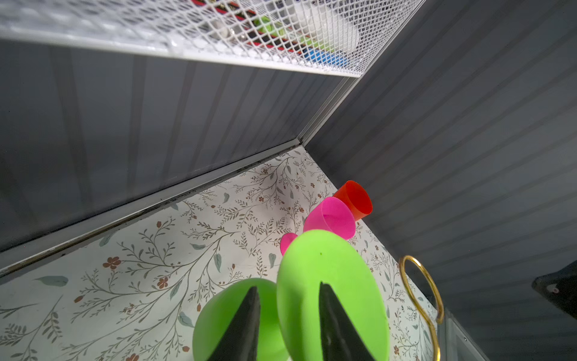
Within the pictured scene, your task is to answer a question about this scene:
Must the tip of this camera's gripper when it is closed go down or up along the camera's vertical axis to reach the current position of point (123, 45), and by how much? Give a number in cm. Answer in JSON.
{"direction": "up", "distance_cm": 9.1}

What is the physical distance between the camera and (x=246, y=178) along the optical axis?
53.0cm

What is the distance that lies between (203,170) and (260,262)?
23.9 cm

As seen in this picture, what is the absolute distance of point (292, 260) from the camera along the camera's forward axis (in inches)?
3.98

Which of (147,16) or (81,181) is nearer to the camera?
(147,16)

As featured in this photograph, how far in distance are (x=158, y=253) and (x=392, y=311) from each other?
0.598m

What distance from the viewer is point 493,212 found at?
1.840 ft

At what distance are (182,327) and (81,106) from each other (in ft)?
0.981

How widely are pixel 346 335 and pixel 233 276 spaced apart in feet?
1.195

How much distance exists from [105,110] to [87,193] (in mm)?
147

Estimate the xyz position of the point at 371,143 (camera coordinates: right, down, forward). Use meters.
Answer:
(0.281, -0.120, 0.689)

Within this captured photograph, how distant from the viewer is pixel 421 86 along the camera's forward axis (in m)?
0.564

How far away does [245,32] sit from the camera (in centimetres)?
11.3

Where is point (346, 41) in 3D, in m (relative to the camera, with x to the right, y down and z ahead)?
(0.065, -0.146, 0.227)

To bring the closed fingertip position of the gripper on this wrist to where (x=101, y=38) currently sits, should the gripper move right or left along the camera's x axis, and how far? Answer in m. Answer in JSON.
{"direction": "left", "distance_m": 0.055}

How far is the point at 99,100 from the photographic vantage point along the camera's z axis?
0.206 metres

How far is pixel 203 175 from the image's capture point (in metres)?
0.479

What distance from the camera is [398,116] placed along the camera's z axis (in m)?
0.617

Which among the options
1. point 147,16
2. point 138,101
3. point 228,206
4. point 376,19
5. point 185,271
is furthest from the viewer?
point 228,206

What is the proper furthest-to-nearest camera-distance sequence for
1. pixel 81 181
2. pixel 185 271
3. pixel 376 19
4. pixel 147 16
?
pixel 185 271, pixel 81 181, pixel 376 19, pixel 147 16

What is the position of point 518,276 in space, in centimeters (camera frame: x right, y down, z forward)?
(65.4, 25.3, 57.4)

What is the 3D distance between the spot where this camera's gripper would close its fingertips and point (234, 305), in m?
0.074

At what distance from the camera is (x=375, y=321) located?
0.109 m

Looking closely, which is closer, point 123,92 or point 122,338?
point 123,92

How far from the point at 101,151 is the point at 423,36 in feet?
2.380

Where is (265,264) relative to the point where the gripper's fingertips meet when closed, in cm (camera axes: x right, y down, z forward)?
(-4.9, 11.7, 34.0)
